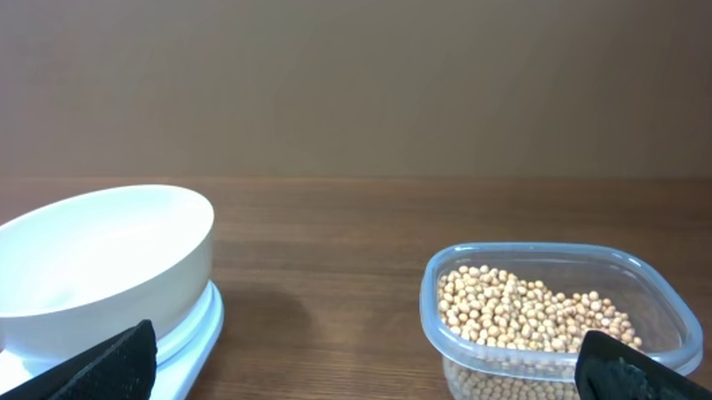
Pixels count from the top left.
Q1. Is the spot at (384, 220) less than 8.3 inches from the camera? Reply YES or NO.
A1. NO

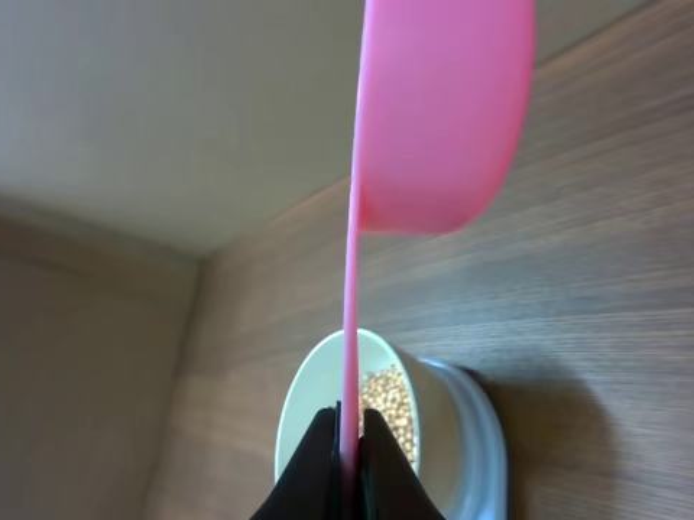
Q2. Is the spot at (5, 288) less than 21 inches from the camera? Reply YES or NO.
A2. NO

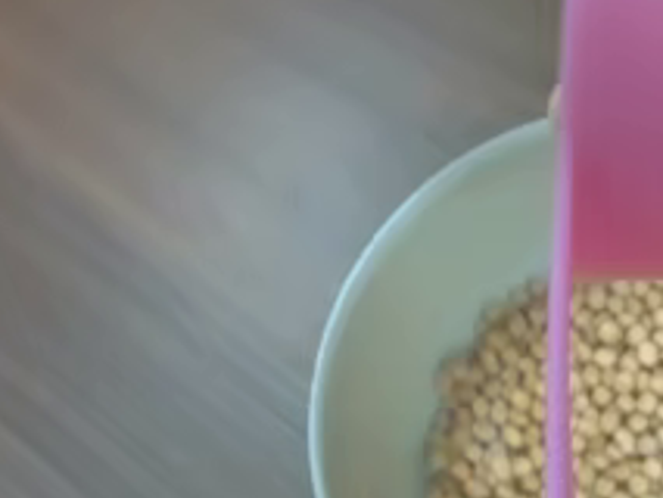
Q3. Is the spot at (132, 63) less than 40 inches from the camera? Reply YES or NO.
A3. YES

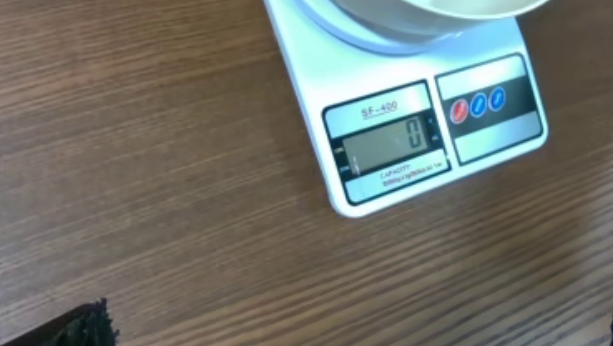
Q4. Is the spot at (490, 67) less than 6 inches from the camera? Reply YES or NO.
A4. NO

